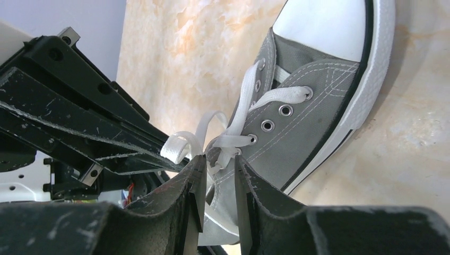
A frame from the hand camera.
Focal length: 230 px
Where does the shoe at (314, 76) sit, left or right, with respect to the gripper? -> Confirmed: right.
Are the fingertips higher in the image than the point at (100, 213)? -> Yes.
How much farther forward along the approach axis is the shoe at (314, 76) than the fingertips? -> Approx. 3.3 centimetres.
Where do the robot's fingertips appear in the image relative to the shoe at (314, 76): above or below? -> In the image, the robot's fingertips are below the shoe at (314, 76).
